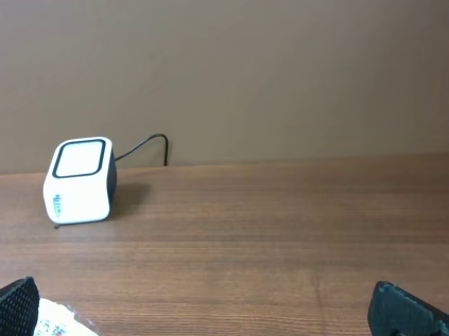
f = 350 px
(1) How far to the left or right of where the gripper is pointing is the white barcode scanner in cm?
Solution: Left 17 cm.
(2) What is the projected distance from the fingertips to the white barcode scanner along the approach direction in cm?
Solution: 35 cm.
